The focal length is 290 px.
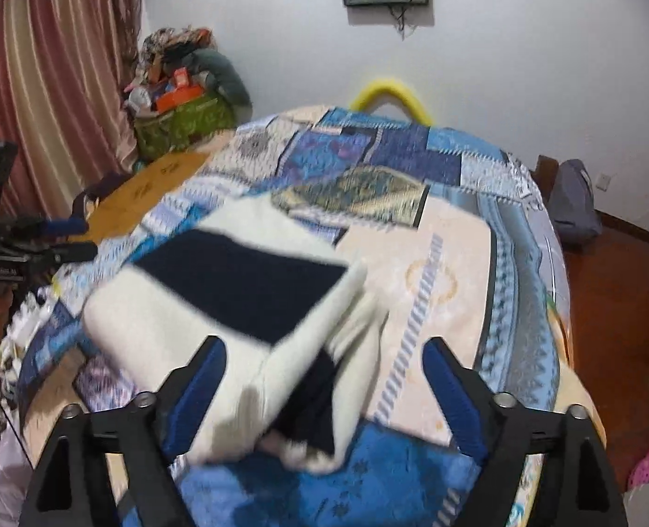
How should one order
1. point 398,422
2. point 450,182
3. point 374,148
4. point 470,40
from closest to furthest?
point 398,422 → point 450,182 → point 374,148 → point 470,40

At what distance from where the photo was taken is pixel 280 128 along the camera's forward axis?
28.33 inches

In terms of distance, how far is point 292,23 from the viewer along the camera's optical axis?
1125mm

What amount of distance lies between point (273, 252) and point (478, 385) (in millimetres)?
217

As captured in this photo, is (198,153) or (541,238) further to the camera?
(198,153)

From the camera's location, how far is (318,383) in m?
0.183

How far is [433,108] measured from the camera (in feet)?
3.992

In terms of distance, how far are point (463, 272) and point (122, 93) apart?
2193 millimetres

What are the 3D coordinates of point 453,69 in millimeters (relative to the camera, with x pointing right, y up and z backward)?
(605, 911, -1026)

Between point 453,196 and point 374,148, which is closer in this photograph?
point 453,196

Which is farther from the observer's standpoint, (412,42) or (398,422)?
(412,42)

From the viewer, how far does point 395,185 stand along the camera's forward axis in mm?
401

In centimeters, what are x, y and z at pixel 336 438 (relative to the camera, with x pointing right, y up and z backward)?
(0.8, -11.5, -16.5)

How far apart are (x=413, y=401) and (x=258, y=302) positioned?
15.1 cm

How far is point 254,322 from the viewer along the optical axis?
0.623 ft

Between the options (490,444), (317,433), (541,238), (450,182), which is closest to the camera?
(490,444)

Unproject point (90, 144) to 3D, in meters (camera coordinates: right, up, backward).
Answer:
(-1.424, 0.734, -1.209)

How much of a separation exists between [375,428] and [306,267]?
0.145m

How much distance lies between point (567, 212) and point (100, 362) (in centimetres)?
149.6

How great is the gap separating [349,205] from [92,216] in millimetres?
866

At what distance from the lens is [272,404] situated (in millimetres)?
148

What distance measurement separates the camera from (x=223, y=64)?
51.09 inches

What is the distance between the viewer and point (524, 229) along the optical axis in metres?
0.358
